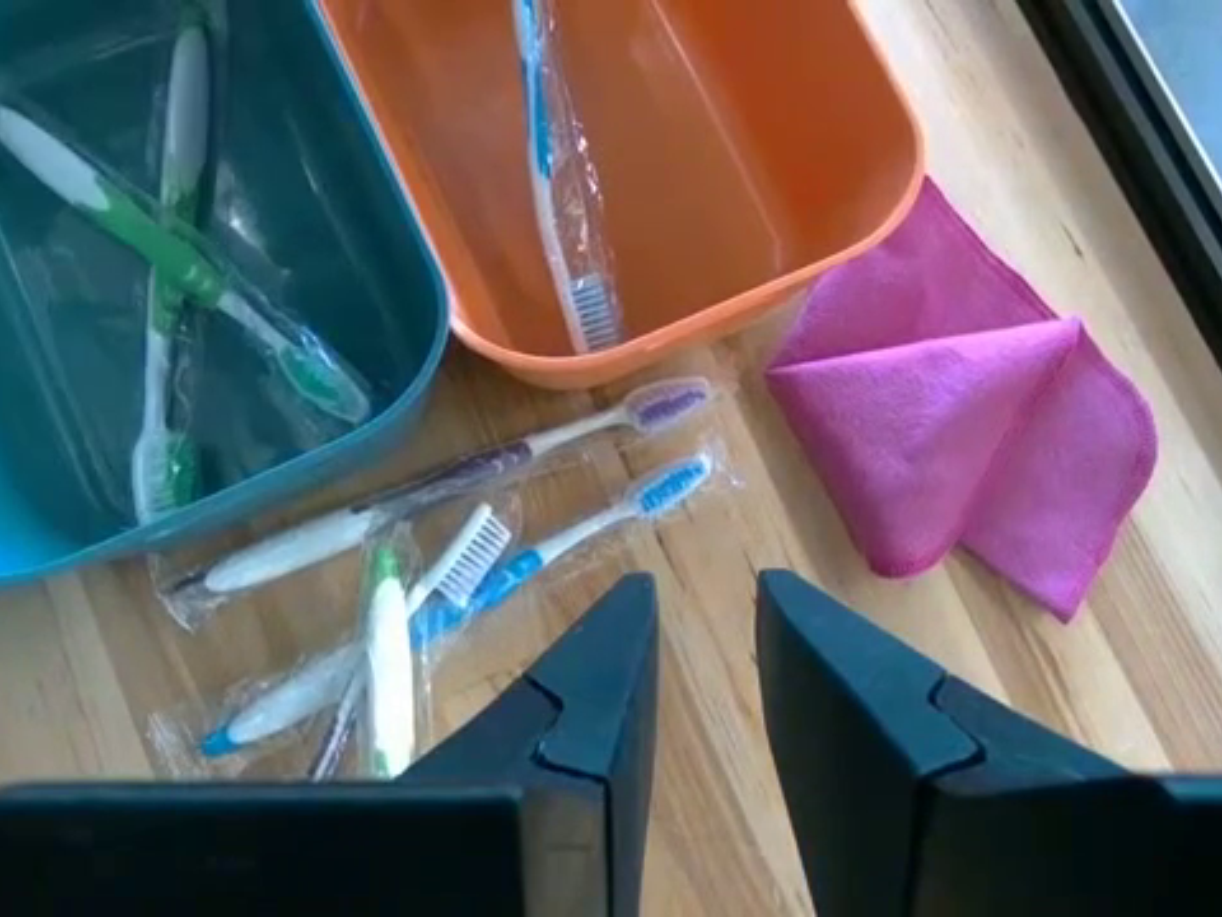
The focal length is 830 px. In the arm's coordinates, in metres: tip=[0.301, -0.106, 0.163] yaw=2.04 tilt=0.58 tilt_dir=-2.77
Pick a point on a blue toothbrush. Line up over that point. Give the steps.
Blue toothbrush: at (660, 492)
Going straight down, the gripper lands at: (637, 621)
Gap right in the image ≈ 0.006 m
Gap up in the image ≈ 0.042 m
Image right, in the arm's axes = (cos(yaw), sin(yaw)) = (cos(2.04), sin(2.04)) = (-0.452, 0.892)
Image up, in the arm's axes = (-sin(yaw), cos(yaw)) = (-0.892, -0.452)
Move = gap right × image right + gap up × image up = 0.006 × (-0.452, 0.892) + 0.042 × (-0.892, -0.452) = (-0.040, -0.014) m
Target = tip + move = (0.301, -0.106) + (-0.040, -0.014) = (0.261, -0.120) m
Length of the move = √((-0.040)² + (-0.014)²) = 0.042 m
Lined up before moving (within 0.02 m)? 0.042 ≥ 0.02, so no
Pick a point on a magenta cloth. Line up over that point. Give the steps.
Magenta cloth: at (971, 424)
Going straight down, the gripper lands at: (637, 621)
Gap right in the image ≈ 0.115 m
Gap up in the image ≈ 0.067 m
Image right, in the arm's axes = (cos(yaw), sin(yaw)) = (cos(2.04), sin(2.04)) = (-0.452, 0.892)
Image up, in the arm's axes = (-sin(yaw), cos(yaw)) = (-0.892, -0.452)
Move = gap right × image right + gap up × image up = 0.115 × (-0.452, 0.892) + 0.067 × (-0.892, -0.452) = (-0.112, 0.072) m
Target = tip + move = (0.301, -0.106) + (-0.112, 0.072) = (0.189, -0.034) m
Length of the move = √((-0.112)² + 0.072²) = 0.133 m
Lined up before moving (within 0.02 m)? 0.133 ≥ 0.02, so no
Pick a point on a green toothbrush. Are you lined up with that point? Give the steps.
Green toothbrush: at (314, 370)
Going straight down, the gripper lands at: (637, 621)
Gap right in the image ≈ -0.097 m
Gap up in the image ≈ 0.069 m
Image right, in the arm's axes = (cos(yaw), sin(yaw)) = (cos(2.04), sin(2.04)) = (-0.452, 0.892)
Image up, in the arm's axes = (-sin(yaw), cos(yaw)) = (-0.892, -0.452)
Move = gap right × image right + gap up × image up = -0.097 × (-0.452, 0.892) + 0.069 × (-0.892, -0.452) = (-0.018, -0.118) m
Target = tip + move = (0.301, -0.106) + (-0.018, -0.118) = (0.283, -0.224) m
Length of the move = √((-0.018)² + (-0.118)²) = 0.119 m
Lined up (within 0.02 m)? 0.119 ≥ 0.02, so no
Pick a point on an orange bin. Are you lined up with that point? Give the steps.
Orange bin: at (752, 128)
Going straight down, the gripper lands at: (637, 621)
Gap right in the image ≈ 0.040 m
Gap up in the image ≈ 0.176 m
Image right, in the arm's axes = (cos(yaw), sin(yaw)) = (cos(2.04), sin(2.04)) = (-0.452, 0.892)
Image up, in the arm's axes = (-sin(yaw), cos(yaw)) = (-0.892, -0.452)
Move = gap right × image right + gap up × image up = 0.040 × (-0.452, 0.892) + 0.176 × (-0.892, -0.452) = (-0.175, -0.044) m
Target = tip + move = (0.301, -0.106) + (-0.175, -0.044) = (0.126, -0.150) m
Length of the move = √((-0.175)² + (-0.044)²) = 0.180 m
Lined up (within 0.02 m)? 0.180 ≥ 0.02, so no
